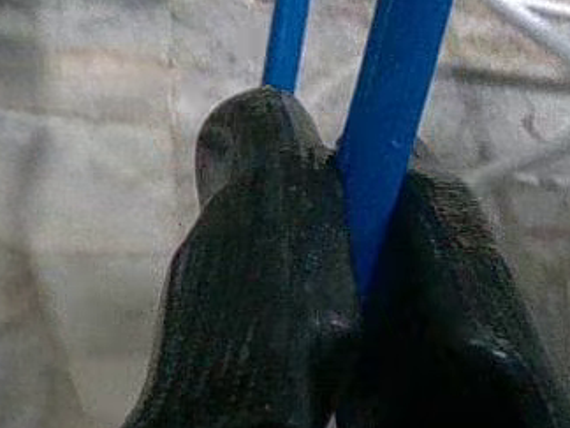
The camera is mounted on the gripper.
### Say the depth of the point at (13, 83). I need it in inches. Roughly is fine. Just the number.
28

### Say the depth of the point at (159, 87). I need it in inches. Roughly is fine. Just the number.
31

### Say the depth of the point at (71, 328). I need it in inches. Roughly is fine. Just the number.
32

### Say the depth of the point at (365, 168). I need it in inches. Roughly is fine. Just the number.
3

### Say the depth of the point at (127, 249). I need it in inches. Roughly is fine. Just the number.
32

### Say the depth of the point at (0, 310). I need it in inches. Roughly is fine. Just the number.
31

